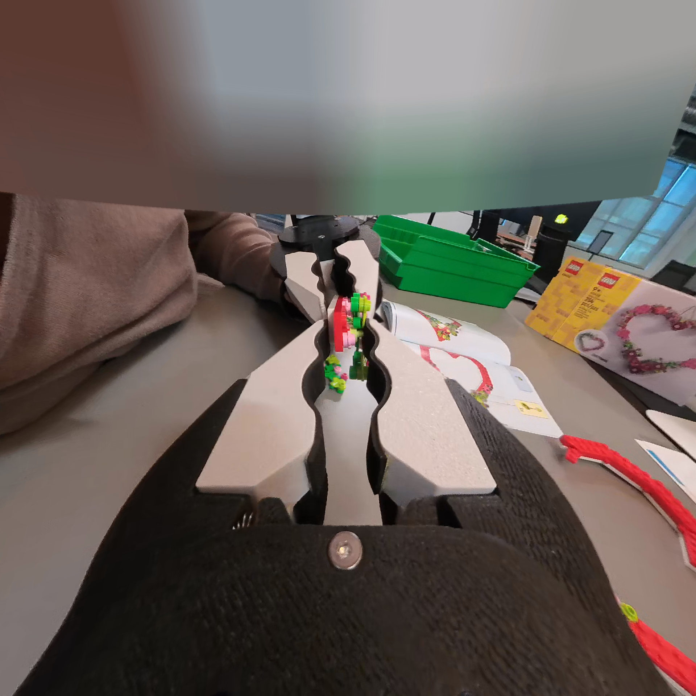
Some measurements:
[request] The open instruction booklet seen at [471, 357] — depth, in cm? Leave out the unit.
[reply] 37.1
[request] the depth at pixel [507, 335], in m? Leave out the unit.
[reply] 0.503
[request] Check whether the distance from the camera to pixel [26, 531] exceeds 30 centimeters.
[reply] no
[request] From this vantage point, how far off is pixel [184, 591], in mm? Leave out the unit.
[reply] 45
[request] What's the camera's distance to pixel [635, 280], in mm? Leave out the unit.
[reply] 445
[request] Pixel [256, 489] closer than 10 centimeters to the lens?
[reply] yes
